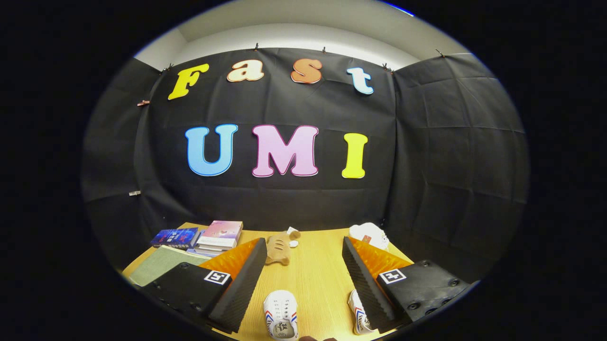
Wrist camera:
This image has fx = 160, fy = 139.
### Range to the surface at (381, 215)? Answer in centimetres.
99.7 centimetres

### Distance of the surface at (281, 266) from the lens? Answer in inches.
18.8 inches

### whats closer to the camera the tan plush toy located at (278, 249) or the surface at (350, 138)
The tan plush toy located at (278, 249)

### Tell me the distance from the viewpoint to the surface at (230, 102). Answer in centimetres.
72.7 centimetres

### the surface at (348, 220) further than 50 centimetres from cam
Yes

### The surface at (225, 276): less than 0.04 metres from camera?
No

